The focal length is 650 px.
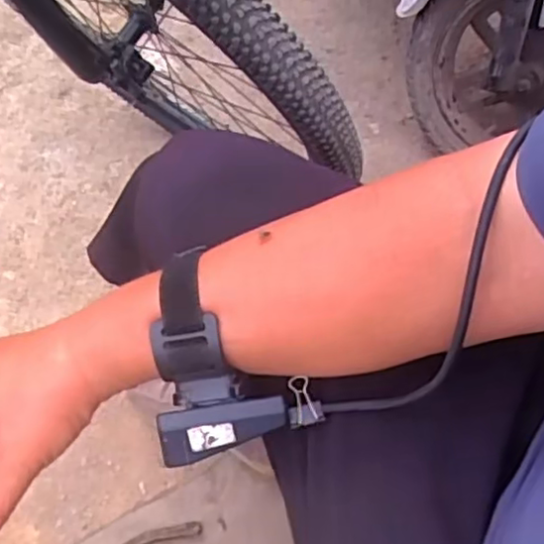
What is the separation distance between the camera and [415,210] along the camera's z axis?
0.31 m

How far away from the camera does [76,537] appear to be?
77.4 cm

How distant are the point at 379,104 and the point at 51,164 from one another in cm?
55.1

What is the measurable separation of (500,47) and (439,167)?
59.1 centimetres

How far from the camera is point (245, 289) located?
0.32 m

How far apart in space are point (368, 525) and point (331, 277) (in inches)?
5.48

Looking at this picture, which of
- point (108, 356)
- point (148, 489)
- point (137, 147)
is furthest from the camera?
point (137, 147)

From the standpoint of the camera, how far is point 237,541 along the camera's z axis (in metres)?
0.76

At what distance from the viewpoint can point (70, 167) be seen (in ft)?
3.40

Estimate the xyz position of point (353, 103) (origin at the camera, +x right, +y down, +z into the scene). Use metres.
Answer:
(0.135, -0.285, 1.085)

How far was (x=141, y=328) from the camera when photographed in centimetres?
33.4

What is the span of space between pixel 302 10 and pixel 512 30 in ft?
1.50

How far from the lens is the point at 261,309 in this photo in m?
0.32

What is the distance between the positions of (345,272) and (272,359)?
2.44 inches

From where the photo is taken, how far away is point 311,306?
314 mm

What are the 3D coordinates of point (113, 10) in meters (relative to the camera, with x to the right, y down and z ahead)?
(-0.189, -0.311, 0.748)

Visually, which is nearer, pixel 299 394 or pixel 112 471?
pixel 299 394

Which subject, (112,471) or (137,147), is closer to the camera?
(112,471)

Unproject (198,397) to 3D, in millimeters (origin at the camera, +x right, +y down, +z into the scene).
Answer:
(-40, 66, 349)

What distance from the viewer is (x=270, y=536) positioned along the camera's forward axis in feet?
2.46

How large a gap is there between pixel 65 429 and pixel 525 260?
0.24m

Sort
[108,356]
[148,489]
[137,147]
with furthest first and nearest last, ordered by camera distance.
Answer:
[137,147]
[148,489]
[108,356]
